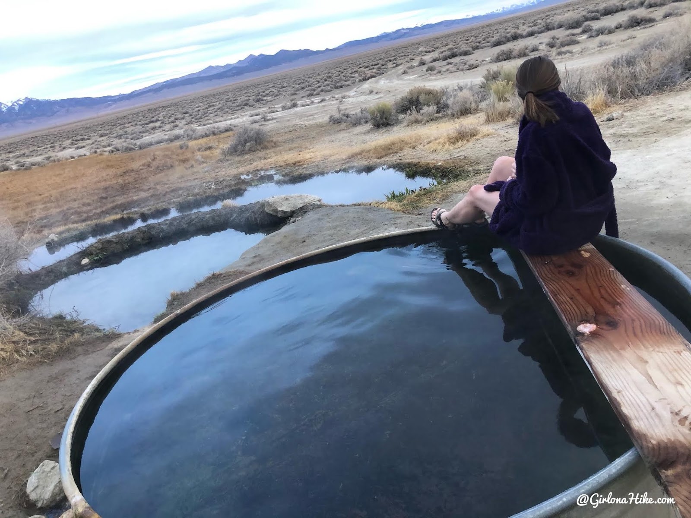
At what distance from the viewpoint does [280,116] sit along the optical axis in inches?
939

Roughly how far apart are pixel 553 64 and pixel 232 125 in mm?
23733

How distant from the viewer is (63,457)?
2068 mm

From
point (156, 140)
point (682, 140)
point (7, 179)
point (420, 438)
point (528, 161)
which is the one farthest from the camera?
point (156, 140)

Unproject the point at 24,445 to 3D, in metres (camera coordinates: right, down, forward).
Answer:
(-2.25, 1.31, 3.49)

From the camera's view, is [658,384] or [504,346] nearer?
[658,384]

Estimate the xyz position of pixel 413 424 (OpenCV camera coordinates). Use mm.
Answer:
(275, 666, 2002)

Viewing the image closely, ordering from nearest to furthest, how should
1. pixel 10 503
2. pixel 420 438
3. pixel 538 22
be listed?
pixel 420 438, pixel 10 503, pixel 538 22

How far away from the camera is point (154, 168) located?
15727mm

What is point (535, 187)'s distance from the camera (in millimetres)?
2371

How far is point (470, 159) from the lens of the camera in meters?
7.52

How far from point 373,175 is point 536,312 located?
6.59 meters

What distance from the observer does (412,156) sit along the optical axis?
9008mm

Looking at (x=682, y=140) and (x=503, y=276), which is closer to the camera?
(x=503, y=276)

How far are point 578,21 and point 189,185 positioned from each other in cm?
2295

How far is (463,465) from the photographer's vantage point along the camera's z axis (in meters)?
1.78

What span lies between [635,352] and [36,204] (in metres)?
15.4

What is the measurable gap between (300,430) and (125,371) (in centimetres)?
139

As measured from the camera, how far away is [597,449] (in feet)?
5.66

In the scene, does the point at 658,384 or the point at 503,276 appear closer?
the point at 658,384

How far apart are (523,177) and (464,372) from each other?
972 millimetres

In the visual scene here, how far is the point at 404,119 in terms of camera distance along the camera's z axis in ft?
42.9

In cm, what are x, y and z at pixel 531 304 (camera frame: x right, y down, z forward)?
(98, 24, 262)
